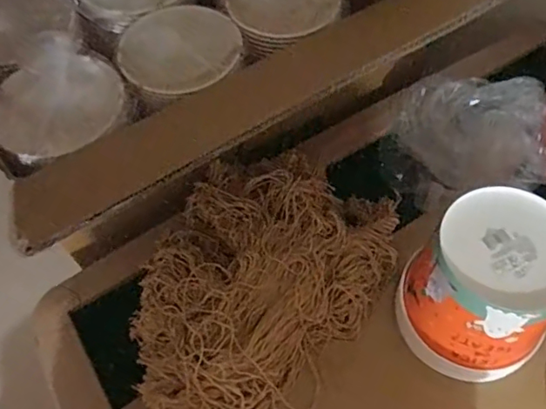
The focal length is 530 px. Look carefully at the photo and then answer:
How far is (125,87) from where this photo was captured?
657 mm

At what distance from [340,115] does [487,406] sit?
425mm

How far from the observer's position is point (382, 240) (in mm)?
657

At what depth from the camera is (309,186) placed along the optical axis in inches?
26.49

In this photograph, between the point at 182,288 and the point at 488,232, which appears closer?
the point at 488,232

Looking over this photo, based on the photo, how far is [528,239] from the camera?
0.498 meters

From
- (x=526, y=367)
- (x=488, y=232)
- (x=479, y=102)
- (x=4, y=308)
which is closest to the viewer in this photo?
(x=488, y=232)

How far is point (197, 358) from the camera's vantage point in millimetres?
557

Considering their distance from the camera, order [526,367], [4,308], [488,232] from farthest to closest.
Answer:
[4,308], [526,367], [488,232]

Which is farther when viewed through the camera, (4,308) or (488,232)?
(4,308)

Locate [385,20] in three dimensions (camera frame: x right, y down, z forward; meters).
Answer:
(0.160, -0.262, 0.751)

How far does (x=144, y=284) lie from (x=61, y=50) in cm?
29.9

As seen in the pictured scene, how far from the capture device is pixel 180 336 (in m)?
0.583

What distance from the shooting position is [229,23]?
2.304 feet

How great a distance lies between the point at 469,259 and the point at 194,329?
0.291 m

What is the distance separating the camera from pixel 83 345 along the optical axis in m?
0.634

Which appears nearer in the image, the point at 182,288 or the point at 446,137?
the point at 182,288

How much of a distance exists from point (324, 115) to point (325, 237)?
0.720 feet

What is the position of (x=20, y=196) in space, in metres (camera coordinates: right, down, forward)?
(-0.277, -0.009, 0.587)

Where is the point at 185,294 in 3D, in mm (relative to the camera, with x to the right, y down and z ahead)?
(-98, 102, 603)

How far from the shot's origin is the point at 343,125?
0.772 m

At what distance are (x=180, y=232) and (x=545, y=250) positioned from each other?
40.7 centimetres

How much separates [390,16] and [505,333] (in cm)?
46.7
